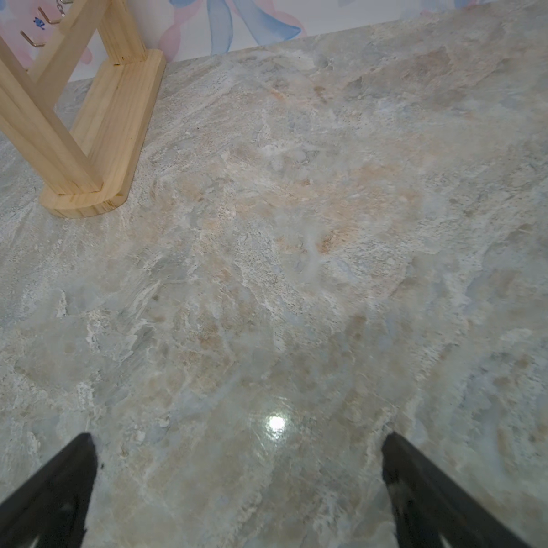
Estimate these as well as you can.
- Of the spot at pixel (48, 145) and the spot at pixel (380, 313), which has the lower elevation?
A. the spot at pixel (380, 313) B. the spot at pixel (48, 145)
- A
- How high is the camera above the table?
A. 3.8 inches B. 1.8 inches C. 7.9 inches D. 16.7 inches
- C
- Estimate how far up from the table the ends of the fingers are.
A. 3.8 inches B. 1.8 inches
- A
